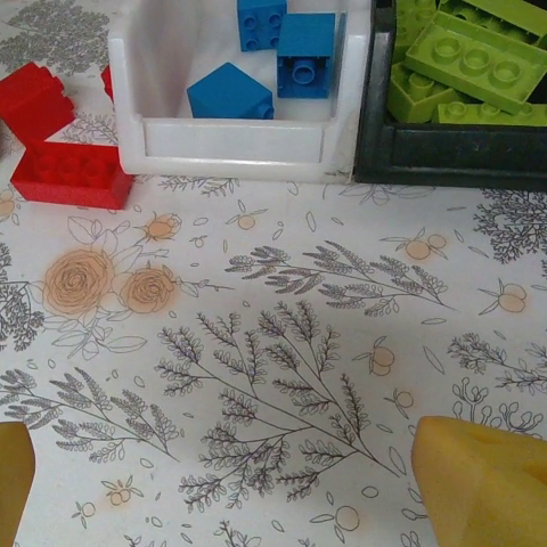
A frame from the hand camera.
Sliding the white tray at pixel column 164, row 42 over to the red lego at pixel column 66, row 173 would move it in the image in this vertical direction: down.
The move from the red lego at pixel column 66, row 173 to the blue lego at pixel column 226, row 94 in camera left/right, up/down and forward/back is 9.1 centimeters to the right, 4.3 centimeters up and 0.5 centimeters back.
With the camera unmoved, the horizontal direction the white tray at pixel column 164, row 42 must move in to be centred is right.
